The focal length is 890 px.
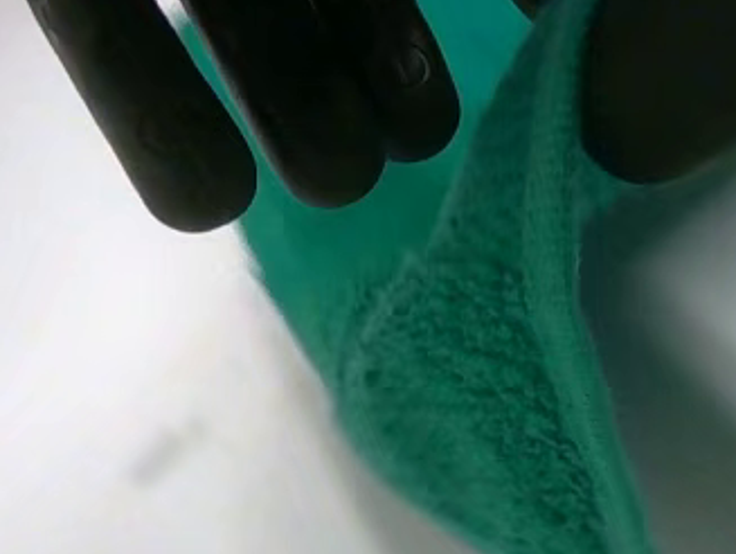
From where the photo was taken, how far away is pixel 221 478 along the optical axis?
277 mm

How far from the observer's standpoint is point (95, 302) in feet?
1.156

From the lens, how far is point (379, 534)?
0.242 meters

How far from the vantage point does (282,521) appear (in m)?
0.258

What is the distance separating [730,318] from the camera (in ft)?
0.727

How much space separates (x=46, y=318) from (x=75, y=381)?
44 mm

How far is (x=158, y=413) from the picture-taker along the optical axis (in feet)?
0.997

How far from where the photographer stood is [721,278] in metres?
0.228

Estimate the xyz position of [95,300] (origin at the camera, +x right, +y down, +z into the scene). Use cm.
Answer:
(-10.5, 0.9, 35.3)

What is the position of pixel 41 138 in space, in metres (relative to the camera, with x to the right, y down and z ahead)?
(-0.167, -0.072, 0.462)

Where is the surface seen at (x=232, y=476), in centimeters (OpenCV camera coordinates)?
(-4.0, 6.0, 27.5)

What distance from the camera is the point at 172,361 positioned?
1.027 feet

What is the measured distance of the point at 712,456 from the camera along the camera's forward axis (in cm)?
21.0
